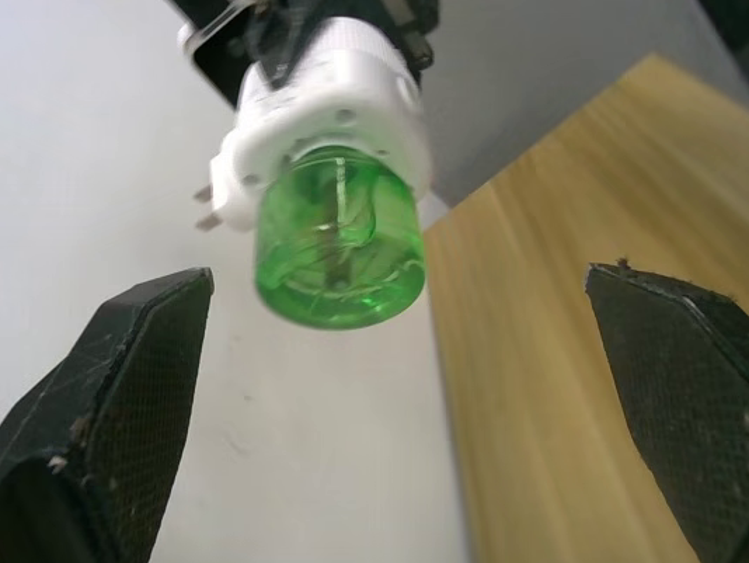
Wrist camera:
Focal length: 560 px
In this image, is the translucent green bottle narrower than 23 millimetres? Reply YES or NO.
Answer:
NO
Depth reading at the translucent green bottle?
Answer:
131 millimetres
